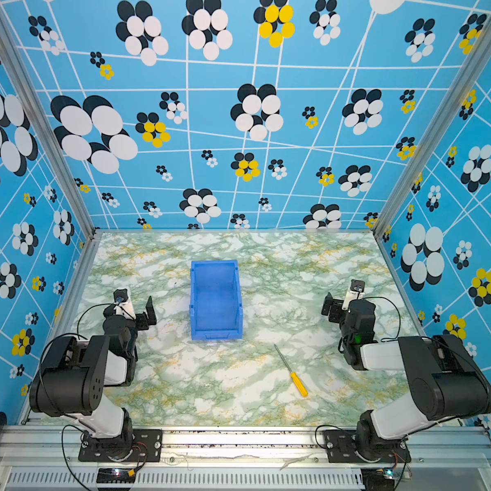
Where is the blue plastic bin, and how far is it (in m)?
(215, 297), 1.027 m
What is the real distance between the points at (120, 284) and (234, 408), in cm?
56.1
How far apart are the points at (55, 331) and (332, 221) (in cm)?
111.2
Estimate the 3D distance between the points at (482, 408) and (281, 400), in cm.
46.4
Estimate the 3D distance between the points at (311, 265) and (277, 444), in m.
0.599
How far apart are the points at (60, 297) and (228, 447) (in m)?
0.738
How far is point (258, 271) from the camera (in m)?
1.104
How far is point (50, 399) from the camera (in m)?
0.448
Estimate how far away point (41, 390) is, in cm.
45.2
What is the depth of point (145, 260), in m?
1.132
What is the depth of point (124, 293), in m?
0.782
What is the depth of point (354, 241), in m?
1.187
